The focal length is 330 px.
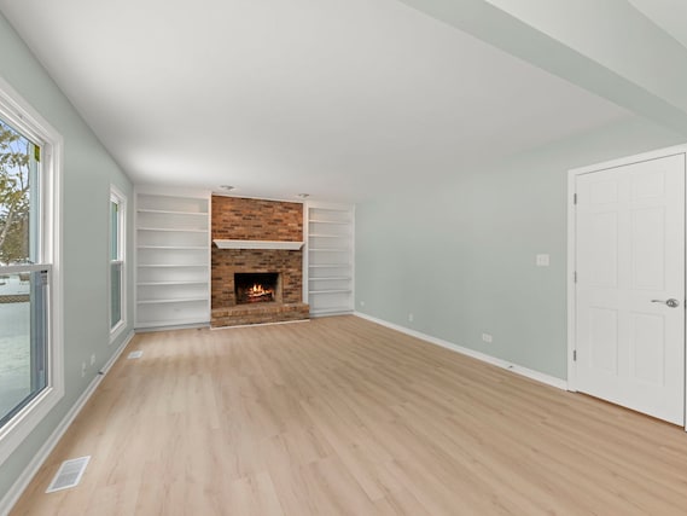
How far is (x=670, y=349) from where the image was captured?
2608 mm

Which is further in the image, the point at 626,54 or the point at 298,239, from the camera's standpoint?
the point at 298,239

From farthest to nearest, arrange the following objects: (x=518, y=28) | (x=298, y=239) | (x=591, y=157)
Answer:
(x=298, y=239), (x=591, y=157), (x=518, y=28)

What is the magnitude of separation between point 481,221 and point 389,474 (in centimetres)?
325

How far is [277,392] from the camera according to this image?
3.10m

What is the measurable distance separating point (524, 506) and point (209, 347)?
4086 mm

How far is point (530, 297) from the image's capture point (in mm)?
3621

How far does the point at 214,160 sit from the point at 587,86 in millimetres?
3623

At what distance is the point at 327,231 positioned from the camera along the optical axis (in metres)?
7.21

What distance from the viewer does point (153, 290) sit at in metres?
5.67

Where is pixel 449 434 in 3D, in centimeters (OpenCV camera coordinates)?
(77, 129, 239)

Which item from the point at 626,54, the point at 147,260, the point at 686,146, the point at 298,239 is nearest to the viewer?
the point at 626,54

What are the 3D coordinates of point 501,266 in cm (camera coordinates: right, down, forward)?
(190, 10, 395)

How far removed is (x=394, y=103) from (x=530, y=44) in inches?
50.9

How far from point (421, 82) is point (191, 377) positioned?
3.50 metres

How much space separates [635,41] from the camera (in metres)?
1.60

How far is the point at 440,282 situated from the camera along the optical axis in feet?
16.0

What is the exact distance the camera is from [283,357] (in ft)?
13.7

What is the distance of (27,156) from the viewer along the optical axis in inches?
79.7

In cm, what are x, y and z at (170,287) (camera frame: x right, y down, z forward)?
(-311, 52, 580)

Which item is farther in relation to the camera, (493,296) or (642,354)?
(493,296)

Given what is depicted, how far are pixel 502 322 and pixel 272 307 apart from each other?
397 cm

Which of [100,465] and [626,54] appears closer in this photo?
[626,54]
